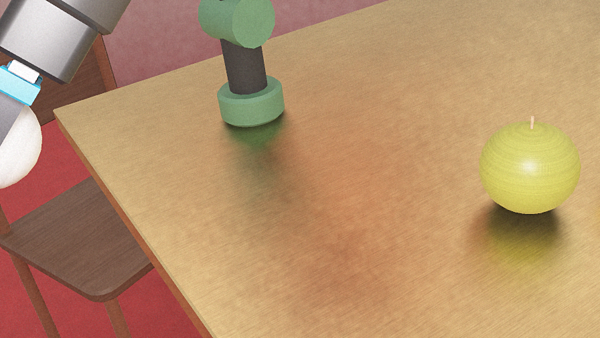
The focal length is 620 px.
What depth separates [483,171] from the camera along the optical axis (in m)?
0.500

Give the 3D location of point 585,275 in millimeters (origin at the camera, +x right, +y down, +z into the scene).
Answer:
(206, 77, 444)

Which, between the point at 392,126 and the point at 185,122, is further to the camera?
the point at 185,122

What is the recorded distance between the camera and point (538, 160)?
0.468 metres

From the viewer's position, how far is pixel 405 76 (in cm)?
77.5

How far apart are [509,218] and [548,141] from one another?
74 millimetres

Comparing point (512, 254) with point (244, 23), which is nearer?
point (512, 254)

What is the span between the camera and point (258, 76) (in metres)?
0.696

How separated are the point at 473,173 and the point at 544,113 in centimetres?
14.1

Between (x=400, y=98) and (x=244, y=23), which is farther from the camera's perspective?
(x=400, y=98)

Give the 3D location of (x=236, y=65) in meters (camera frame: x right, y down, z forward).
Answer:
(-0.071, -0.115, 0.683)

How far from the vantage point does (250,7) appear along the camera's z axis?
0.645 metres

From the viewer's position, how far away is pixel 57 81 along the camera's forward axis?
311 mm

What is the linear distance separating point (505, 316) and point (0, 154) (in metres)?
0.332

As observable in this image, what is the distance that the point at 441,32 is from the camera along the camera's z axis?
0.889 metres

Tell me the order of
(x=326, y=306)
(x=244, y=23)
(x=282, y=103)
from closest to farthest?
(x=326, y=306) → (x=244, y=23) → (x=282, y=103)

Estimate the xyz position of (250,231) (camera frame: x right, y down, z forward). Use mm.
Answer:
(-44, 54, 538)

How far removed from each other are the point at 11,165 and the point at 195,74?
0.546 meters

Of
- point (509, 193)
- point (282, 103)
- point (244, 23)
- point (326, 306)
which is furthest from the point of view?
point (282, 103)

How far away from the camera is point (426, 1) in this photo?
101.7cm

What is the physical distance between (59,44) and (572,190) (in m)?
0.385

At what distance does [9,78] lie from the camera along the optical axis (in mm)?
304

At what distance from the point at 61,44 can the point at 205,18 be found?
378 mm
